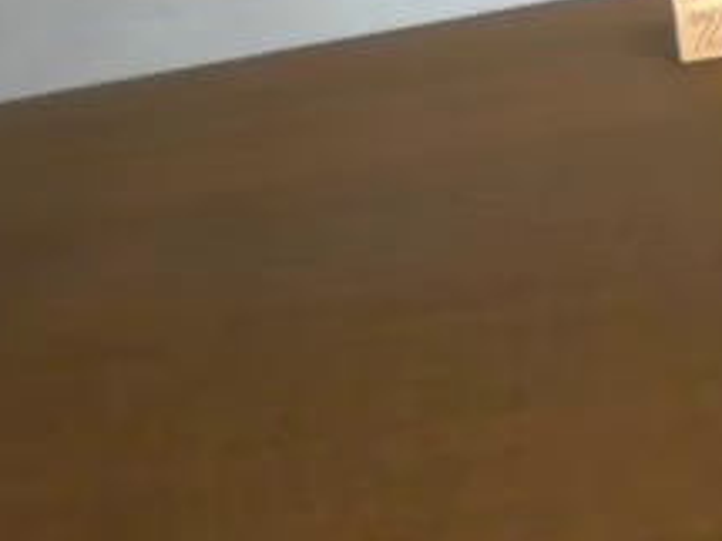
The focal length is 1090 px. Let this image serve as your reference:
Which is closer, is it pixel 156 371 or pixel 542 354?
pixel 542 354

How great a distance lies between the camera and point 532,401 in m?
0.353

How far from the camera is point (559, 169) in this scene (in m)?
0.461

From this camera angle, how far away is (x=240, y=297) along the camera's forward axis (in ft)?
1.459

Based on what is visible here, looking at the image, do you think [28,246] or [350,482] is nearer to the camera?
[350,482]

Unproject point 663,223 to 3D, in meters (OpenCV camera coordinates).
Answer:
(0.116, -0.018, 0.411)

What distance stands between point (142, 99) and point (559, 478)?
0.390 metres

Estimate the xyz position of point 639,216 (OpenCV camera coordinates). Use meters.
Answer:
(0.109, -0.021, 0.417)

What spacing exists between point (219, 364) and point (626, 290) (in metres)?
0.150

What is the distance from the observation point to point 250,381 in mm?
399

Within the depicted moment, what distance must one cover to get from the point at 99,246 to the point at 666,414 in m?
0.278

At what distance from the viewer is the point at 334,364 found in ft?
1.299

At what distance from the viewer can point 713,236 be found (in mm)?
395

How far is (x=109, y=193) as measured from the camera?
544 millimetres

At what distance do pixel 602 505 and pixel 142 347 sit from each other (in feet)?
0.649

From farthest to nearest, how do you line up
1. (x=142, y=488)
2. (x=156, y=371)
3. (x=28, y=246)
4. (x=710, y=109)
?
(x=28, y=246), (x=710, y=109), (x=156, y=371), (x=142, y=488)

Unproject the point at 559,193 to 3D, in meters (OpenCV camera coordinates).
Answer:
(0.083, -0.032, 0.447)

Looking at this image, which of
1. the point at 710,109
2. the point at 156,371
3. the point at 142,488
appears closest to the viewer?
the point at 142,488

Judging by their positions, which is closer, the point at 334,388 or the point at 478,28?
the point at 334,388

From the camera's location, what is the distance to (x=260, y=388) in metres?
0.394

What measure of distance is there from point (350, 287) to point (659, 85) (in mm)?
183

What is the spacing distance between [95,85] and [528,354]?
0.387 meters

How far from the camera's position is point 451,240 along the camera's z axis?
437mm
